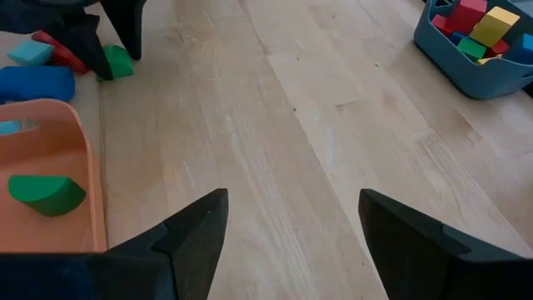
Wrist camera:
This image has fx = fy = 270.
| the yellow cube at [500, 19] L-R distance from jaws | right by 0.25 meters |
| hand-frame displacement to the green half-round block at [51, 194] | left by 0.16 meters, down by 0.04 meters, forward by 0.07 meters |
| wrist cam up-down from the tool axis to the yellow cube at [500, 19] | up by 0.09 meters |
